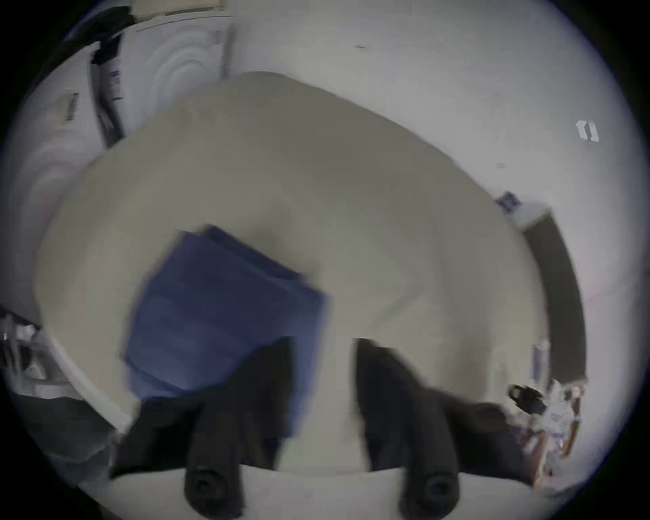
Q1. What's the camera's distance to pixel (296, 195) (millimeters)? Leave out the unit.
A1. 345

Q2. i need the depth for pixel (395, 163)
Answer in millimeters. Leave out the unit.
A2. 389

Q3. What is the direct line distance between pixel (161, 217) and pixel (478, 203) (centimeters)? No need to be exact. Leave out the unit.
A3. 75

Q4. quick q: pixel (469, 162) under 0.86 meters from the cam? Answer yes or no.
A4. Yes.

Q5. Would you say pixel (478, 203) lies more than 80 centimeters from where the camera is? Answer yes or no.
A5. No.

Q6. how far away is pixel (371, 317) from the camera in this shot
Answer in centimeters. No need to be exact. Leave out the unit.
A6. 25

